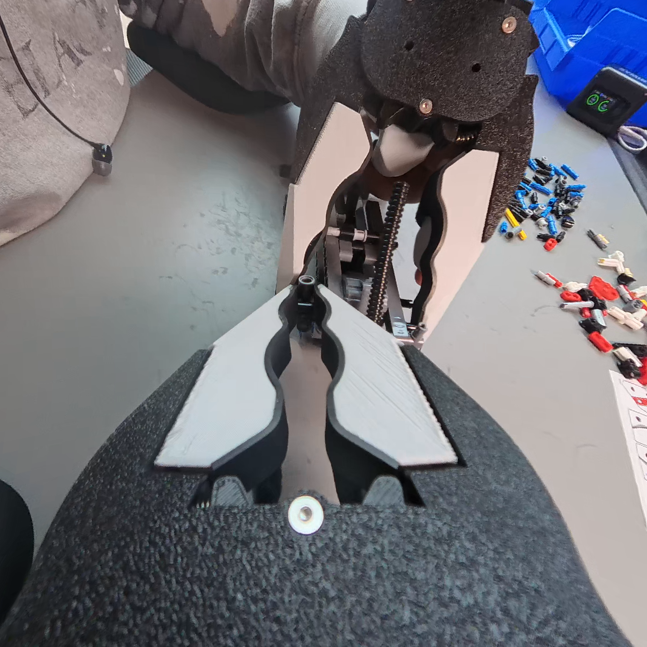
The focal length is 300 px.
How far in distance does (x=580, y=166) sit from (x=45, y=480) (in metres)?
0.59

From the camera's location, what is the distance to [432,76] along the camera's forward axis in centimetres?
13.2

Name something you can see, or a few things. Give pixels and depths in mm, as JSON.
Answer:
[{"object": "pin", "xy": [305, 294], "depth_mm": 142}]

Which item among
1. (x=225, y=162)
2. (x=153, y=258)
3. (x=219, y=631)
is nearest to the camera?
(x=219, y=631)

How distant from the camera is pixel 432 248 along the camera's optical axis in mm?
156

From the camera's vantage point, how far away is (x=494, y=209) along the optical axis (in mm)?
148

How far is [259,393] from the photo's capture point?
3.11 inches

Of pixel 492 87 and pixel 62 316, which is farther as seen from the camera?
pixel 62 316

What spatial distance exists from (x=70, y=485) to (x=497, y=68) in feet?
0.87

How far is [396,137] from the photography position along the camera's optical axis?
0.16 m

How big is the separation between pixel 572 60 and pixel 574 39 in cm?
16.0

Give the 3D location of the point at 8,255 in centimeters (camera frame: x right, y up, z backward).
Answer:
(-19.5, 4.2, -17.7)

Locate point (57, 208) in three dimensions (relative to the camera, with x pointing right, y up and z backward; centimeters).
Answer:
(-18.4, 8.0, -19.9)

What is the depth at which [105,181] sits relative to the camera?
0.725 ft

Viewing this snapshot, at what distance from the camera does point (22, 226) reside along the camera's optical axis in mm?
187

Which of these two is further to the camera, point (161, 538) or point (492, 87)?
point (492, 87)

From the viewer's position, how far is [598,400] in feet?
0.75

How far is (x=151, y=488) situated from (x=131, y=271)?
176mm
